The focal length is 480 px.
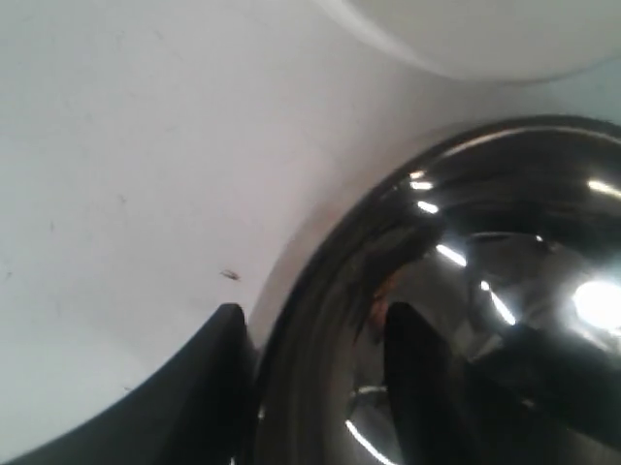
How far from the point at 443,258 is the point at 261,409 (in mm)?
59

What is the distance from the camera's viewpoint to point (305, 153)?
0.139 meters

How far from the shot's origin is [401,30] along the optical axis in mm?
141

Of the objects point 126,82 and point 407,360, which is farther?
point 126,82

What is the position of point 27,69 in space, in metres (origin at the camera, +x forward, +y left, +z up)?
(0.119, 0.069, 0.035)

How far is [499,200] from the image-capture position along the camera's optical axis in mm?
124

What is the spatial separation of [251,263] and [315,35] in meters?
0.068

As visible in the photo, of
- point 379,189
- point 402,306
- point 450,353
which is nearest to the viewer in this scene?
point 450,353

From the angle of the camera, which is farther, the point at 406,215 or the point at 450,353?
the point at 406,215

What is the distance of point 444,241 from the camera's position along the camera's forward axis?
0.413 ft

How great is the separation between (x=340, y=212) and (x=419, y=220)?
26 millimetres

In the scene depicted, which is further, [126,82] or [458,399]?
[126,82]

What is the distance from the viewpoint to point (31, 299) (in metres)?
0.123

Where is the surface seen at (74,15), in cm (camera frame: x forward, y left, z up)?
(12.1, 5.9, 4.9)

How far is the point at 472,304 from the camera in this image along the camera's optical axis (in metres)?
0.125

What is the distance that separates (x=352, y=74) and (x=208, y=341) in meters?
0.087

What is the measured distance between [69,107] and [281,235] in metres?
0.065

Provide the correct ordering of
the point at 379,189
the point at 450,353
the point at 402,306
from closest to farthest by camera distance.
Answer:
1. the point at 450,353
2. the point at 402,306
3. the point at 379,189

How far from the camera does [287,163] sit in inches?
5.42

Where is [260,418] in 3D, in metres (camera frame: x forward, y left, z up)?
(0.113, 0.011, -0.049)

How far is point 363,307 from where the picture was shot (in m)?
0.123

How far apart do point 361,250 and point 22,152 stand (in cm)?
8.9

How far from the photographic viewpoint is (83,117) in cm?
12.3
